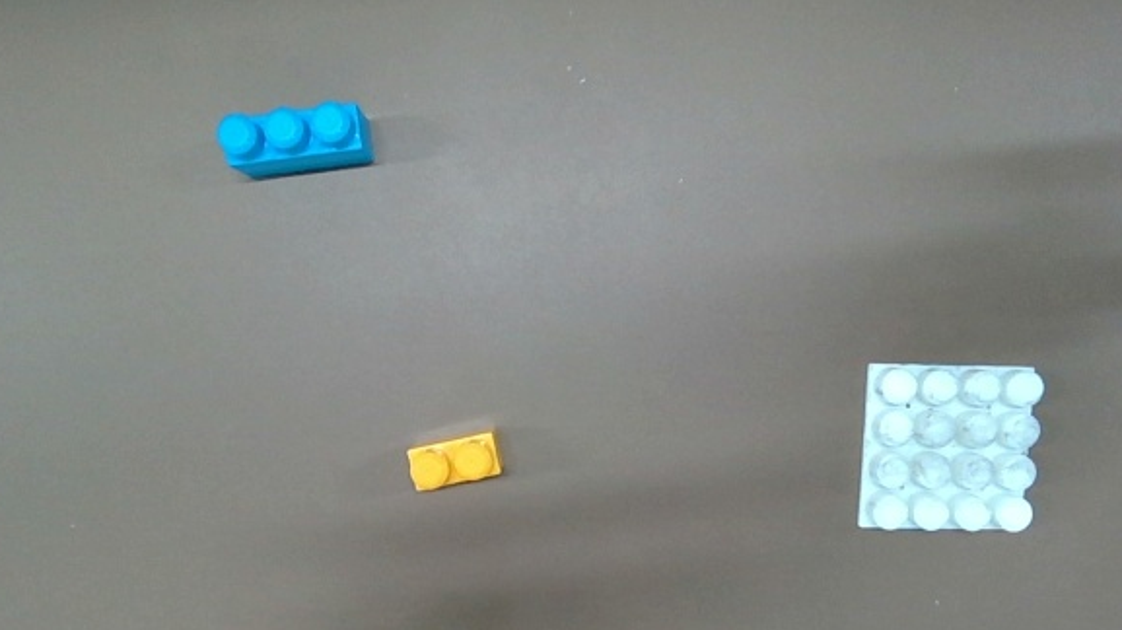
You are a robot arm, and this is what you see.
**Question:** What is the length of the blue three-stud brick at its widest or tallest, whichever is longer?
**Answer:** Approx. 9.8 cm.

